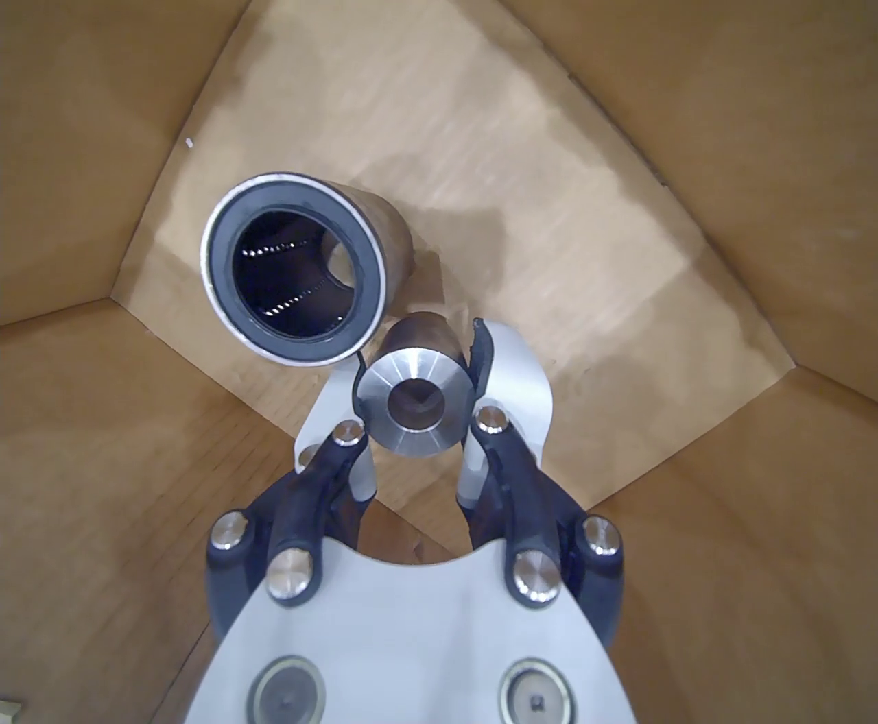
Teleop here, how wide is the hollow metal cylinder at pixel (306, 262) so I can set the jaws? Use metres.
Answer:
around 0.048 m
